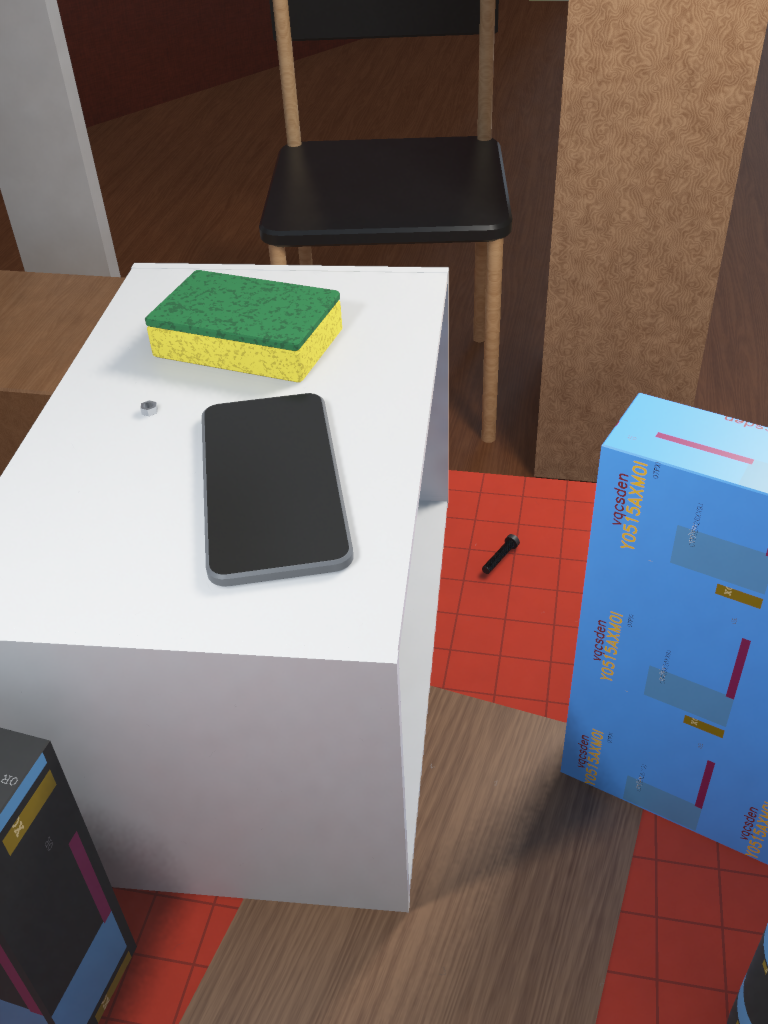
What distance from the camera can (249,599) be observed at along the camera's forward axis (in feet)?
1.663

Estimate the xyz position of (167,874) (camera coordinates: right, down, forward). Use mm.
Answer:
(-134, 225, 625)

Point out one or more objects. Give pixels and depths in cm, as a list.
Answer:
- phone [272,491]: 55.8 cm

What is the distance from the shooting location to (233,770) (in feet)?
1.782

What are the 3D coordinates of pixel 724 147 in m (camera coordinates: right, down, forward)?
(0.493, -0.528, 1.460)

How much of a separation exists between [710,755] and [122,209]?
2.712 meters

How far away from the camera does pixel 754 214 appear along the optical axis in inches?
107.73

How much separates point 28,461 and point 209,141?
9.758 ft

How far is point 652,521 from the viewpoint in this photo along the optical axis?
52.3 centimetres

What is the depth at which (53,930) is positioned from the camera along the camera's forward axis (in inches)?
20.19

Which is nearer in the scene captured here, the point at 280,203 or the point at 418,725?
the point at 418,725

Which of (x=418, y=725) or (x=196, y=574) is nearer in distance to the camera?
(x=196, y=574)

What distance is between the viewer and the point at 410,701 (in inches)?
29.01

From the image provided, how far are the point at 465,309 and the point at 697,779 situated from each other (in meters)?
1.902

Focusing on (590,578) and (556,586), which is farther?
(556,586)

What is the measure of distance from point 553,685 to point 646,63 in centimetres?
102.7

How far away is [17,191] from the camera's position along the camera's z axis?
2019 mm

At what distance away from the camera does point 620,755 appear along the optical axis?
0.650 meters
